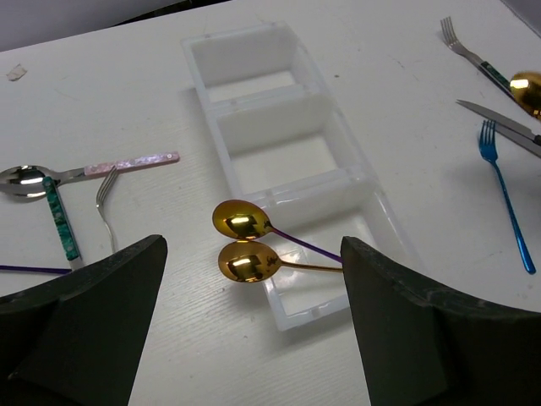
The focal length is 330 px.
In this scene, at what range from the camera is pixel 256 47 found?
0.449 meters

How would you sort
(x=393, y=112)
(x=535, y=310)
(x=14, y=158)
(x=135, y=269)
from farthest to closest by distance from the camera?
(x=393, y=112) > (x=14, y=158) > (x=535, y=310) > (x=135, y=269)

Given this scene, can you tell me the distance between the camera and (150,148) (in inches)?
17.15

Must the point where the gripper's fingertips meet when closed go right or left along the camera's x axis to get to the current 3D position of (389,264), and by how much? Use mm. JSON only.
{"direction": "right", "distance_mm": 46}

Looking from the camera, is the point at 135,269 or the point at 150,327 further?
the point at 150,327

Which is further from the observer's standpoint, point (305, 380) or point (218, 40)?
point (218, 40)

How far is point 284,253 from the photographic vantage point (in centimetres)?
38.7

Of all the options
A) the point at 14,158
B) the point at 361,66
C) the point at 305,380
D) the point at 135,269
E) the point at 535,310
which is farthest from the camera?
the point at 361,66

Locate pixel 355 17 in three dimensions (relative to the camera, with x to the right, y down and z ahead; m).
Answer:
(0.158, -0.326, 0.568)

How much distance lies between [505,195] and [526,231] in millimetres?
51

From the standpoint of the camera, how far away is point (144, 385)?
1.068 feet

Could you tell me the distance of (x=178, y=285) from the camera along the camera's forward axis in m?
0.367

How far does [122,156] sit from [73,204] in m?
0.083

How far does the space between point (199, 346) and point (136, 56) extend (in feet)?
1.391

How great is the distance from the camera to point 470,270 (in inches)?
15.49

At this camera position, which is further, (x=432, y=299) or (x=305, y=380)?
(x=305, y=380)

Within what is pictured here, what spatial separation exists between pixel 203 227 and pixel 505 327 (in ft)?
1.197

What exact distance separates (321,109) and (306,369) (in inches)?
11.90

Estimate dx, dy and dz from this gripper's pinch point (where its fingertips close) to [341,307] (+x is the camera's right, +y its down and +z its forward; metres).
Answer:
(0.074, 0.073, 0.144)

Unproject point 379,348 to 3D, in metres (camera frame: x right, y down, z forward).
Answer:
(0.035, 0.044, 0.101)

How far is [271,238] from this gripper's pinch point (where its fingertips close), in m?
0.245

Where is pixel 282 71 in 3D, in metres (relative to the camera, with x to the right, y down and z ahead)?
(0.028, -0.204, 0.501)

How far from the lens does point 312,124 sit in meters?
0.442

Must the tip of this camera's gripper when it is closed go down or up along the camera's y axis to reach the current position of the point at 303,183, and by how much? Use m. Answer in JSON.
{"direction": "up", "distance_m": 0.039}

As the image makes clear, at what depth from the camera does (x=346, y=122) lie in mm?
434

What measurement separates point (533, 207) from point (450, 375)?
1.609 ft

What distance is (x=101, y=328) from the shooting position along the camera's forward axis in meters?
0.093
